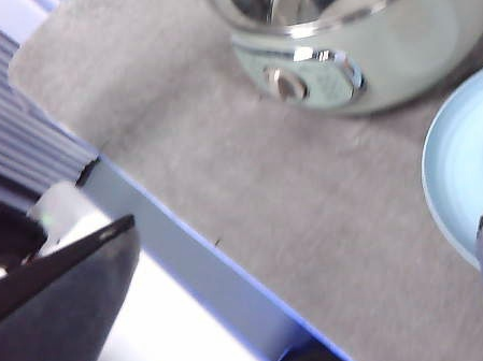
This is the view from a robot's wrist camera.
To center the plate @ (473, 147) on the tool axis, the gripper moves 13.5 centimetres right and 8.1 centimetres down.
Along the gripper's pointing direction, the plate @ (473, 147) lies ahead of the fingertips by 25.1 centimetres.
